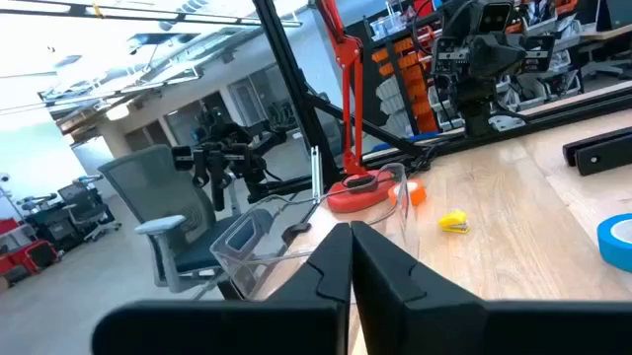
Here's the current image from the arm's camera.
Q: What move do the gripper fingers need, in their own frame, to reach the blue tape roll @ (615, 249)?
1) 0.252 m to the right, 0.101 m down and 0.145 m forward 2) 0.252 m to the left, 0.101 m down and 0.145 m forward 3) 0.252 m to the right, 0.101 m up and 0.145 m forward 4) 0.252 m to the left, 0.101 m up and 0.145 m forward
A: 1
